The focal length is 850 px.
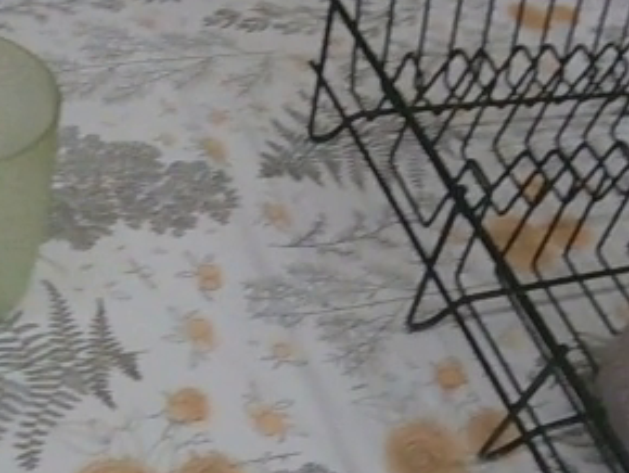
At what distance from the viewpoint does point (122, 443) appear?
1.204ft

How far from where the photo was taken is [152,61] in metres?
0.544

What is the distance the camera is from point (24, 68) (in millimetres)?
346

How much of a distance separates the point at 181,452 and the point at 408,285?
0.167m

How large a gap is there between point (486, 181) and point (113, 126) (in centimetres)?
23.5

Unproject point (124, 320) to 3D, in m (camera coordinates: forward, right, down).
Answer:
(0.410, -0.092, 0.041)

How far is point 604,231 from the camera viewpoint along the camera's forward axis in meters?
0.550

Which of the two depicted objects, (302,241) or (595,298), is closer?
(302,241)

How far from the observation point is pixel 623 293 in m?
0.515

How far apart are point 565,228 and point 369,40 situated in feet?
0.657

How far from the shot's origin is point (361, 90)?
0.583 meters

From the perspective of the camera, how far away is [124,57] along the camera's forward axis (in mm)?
540

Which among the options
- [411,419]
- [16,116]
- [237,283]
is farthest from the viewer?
[237,283]

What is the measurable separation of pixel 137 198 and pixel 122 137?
1.87 inches

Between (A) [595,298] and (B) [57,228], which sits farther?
(A) [595,298]

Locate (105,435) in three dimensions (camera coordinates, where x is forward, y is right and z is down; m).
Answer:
(0.368, -0.092, 0.088)

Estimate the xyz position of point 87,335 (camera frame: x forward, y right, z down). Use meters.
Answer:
(0.399, -0.107, 0.047)

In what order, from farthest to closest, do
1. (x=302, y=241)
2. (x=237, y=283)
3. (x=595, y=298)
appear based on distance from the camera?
(x=595, y=298) → (x=302, y=241) → (x=237, y=283)

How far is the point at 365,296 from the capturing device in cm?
46.0

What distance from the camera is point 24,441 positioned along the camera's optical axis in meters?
0.356

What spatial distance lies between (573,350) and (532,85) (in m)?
0.245

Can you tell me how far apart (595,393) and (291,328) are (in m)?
0.170

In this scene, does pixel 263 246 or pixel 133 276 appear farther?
pixel 263 246
